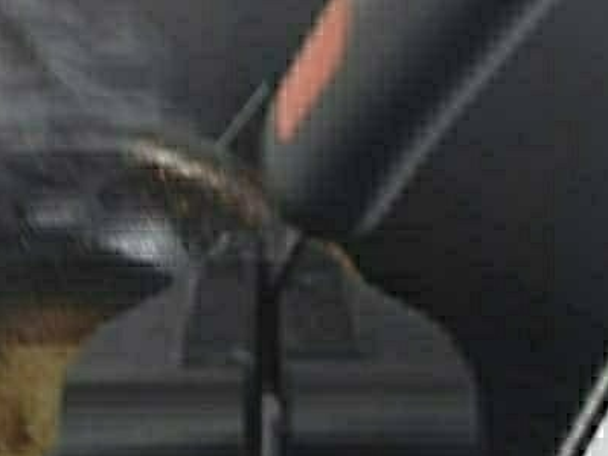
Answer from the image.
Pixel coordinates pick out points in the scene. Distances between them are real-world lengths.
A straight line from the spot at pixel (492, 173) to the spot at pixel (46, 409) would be 16 centimeters long.
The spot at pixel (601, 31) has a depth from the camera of 29 centimeters.
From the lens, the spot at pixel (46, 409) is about 32 centimeters away.
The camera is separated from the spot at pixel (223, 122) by 32 centimeters.
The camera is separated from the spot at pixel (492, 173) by 28 centimeters.
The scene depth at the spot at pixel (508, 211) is 27 centimeters.
